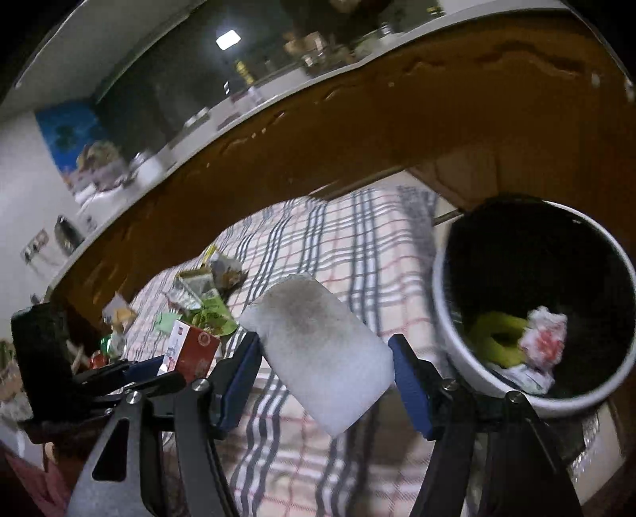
Could you estimate how far the bin at x=445, y=318 is from the camera? No need to be exact.
145 mm.
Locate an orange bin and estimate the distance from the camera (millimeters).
The camera can't see the orange bin from here.
whats closer to the camera point x=210, y=336 or point x=284, y=177
Point x=210, y=336.
distance from camera to point x=165, y=120? No need to be exact.
1561 mm.
Give a pixel on the white sponge, and its distance along the optical axis in millimeters.
x=318, y=350, 113 mm
